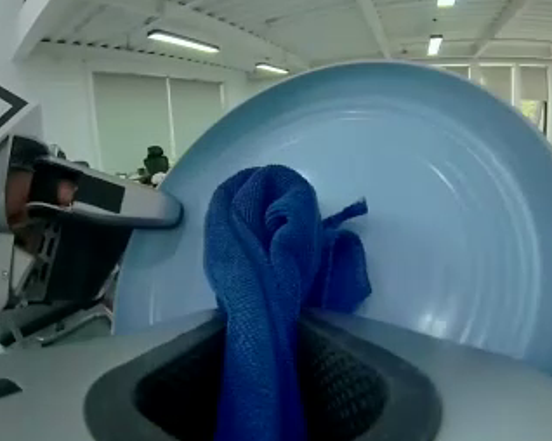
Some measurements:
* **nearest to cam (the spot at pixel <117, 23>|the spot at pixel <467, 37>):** The spot at pixel <117, 23>.
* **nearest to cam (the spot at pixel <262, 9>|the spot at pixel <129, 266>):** The spot at pixel <129, 266>.
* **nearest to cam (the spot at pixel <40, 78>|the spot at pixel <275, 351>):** The spot at pixel <275, 351>.
